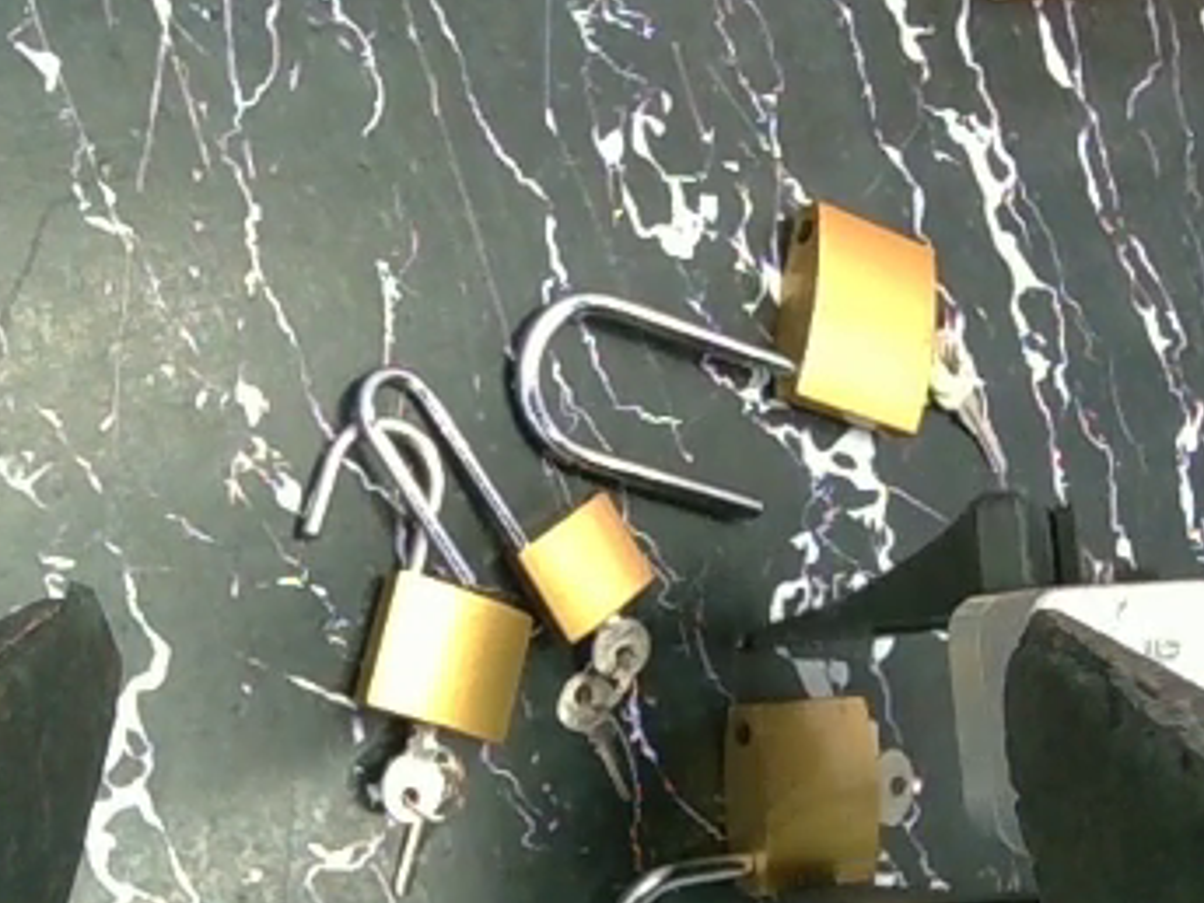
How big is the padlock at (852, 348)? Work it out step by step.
Physical size: about 5.6 cm
Edge pixels: (843, 418), (871, 224)
Size in pixels = sqrt((871 - 843)^2 + (418 - 224)^2) = 196 px
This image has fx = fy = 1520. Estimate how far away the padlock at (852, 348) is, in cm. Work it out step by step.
Distance = focal length * physical size / size in pixels = 1520 * 5.6 / 196 = 43.4 cm
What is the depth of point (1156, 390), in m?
0.519
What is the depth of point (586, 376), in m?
0.386
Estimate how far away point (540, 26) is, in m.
0.392
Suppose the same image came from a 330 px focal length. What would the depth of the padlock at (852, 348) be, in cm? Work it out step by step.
Distance = focal length * physical size / size in pixels = 330 * 5.6 / 196 = 9.4 cm
